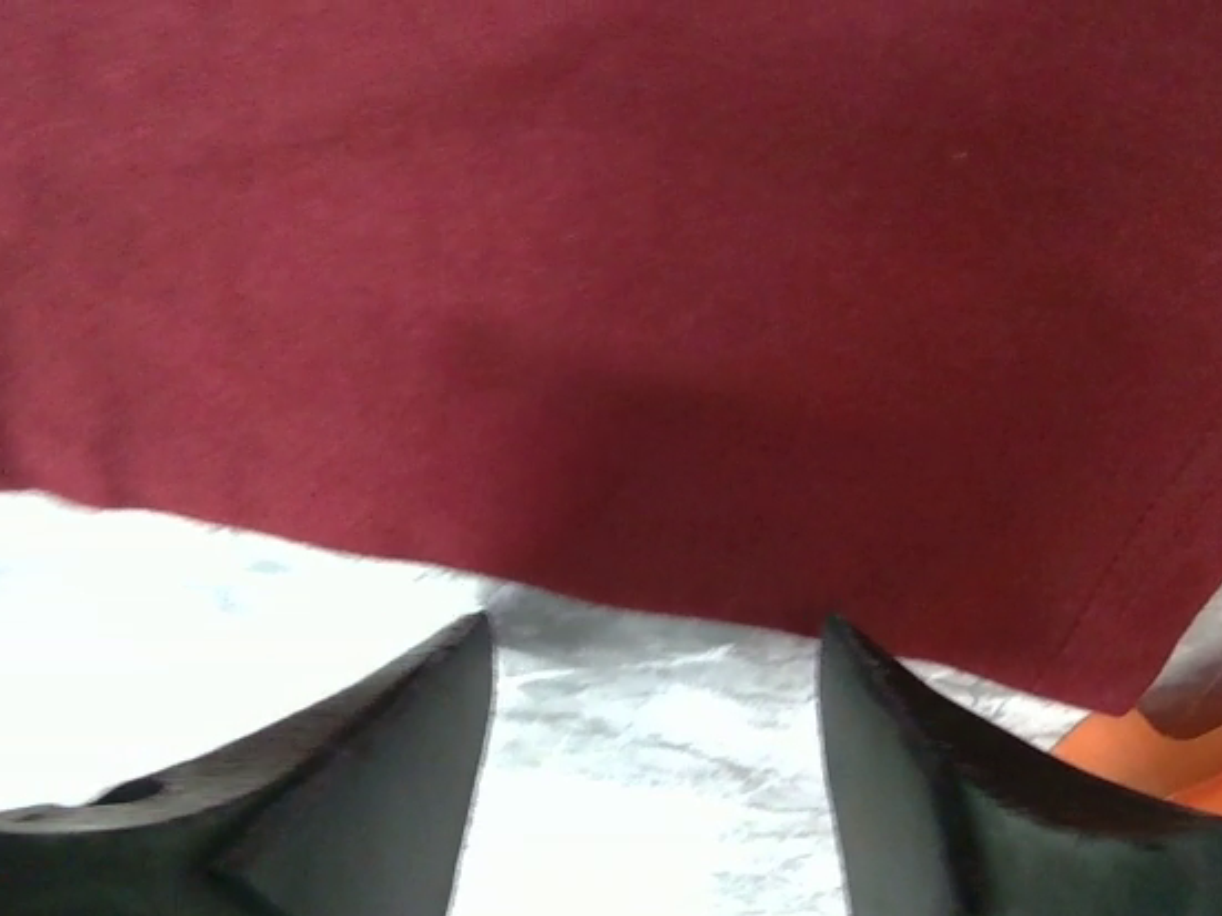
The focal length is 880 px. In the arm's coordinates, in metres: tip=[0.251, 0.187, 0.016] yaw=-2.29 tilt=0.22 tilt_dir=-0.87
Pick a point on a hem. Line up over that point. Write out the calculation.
Hem: at (657, 588)
Going straight down, the gripper lands at: (652, 616)
Gap right in the picture ≈ 0.001 m
Gap up in the picture ≈ 0.006 m
Picture right, in the arm's axes = (cos(yaw), sin(yaw)) = (cos(-2.29), sin(-2.29)) = (-0.659, -0.752)
Picture up, in the arm's axes = (-sin(yaw), cos(yaw)) = (0.752, -0.659)
Move = gap right × picture right + gap up × picture up = 0.001 × (-0.659, -0.752) + 0.006 × (0.752, -0.659) = (0.004, -0.005) m
New position = tip + move = (0.251, 0.187) + (0.004, -0.005) = (0.255, 0.182) m
Distance to move = √(0.004² + (-0.005)²) = 0.006 m
Lined up before moving (within 0.02 m)? 0.006 < 0.02, so yes
